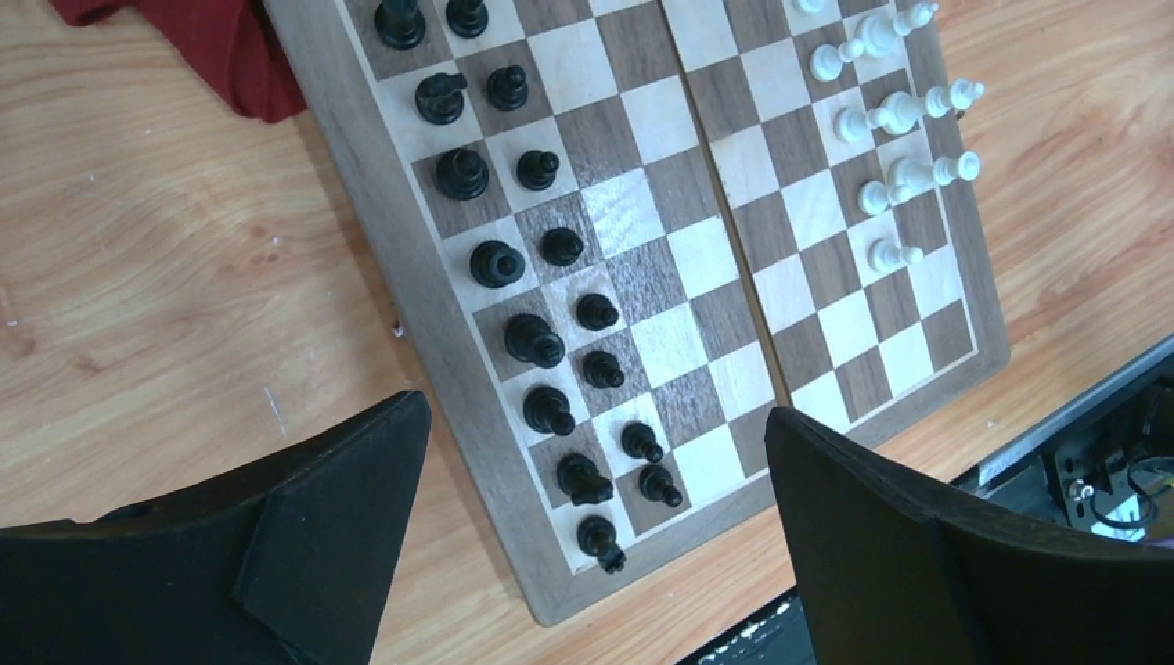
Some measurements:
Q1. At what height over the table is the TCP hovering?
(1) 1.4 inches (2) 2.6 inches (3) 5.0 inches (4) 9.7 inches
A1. (3) 5.0 inches

